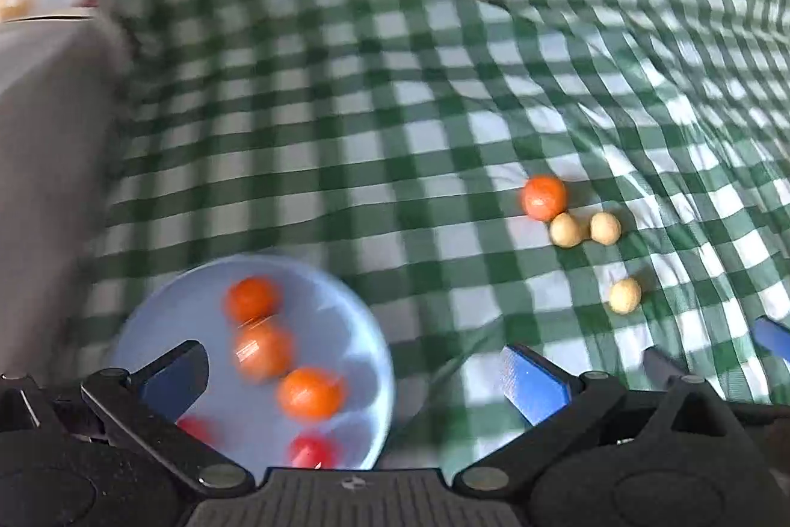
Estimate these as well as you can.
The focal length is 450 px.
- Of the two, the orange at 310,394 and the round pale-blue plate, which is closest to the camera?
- The orange
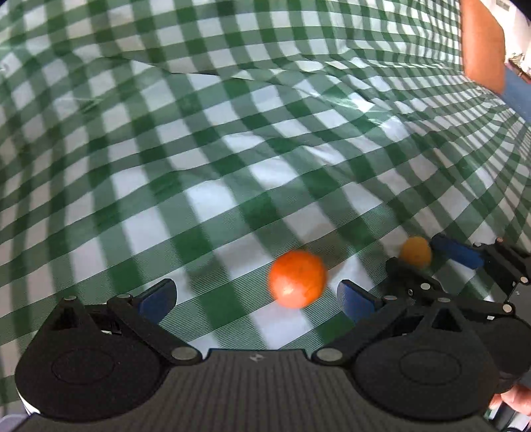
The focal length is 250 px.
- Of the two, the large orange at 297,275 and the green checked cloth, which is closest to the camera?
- The large orange
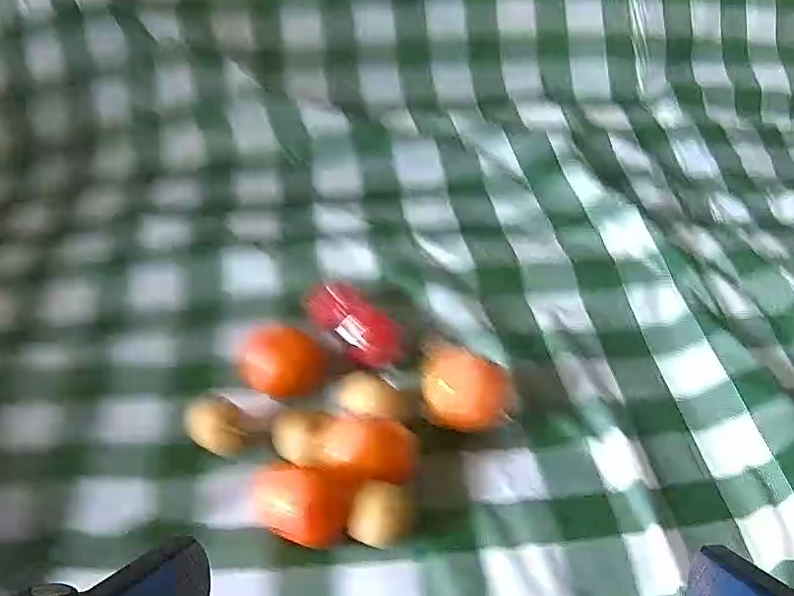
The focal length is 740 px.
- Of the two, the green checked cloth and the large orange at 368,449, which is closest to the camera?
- The large orange
